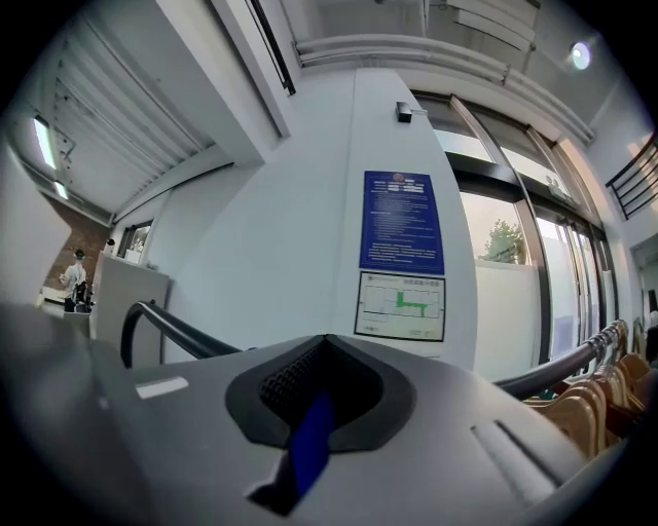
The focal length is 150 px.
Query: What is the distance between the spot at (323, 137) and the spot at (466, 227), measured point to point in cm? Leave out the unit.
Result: 90.7
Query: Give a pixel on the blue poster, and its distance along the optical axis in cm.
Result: (402, 222), 53.7 centimeters
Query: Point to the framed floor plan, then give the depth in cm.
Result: (400, 303), 46.4 centimeters
